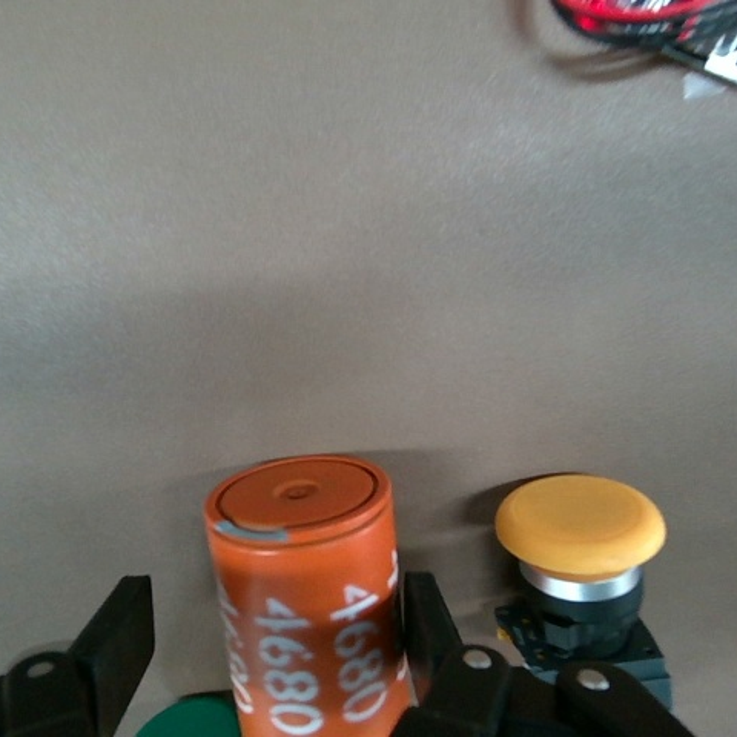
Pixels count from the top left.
(1) Counting the orange cylinder at (300, 528) and the yellow button at (579, 528), how many lie further left in the image than the yellow button at (579, 528): one or none?
a. none
b. one
Solution: b
(2) To carry the yellow button at (579, 528) over to the orange cylinder at (300, 528), should the arm head toward the left side of the frame?
a. yes
b. no
Solution: a
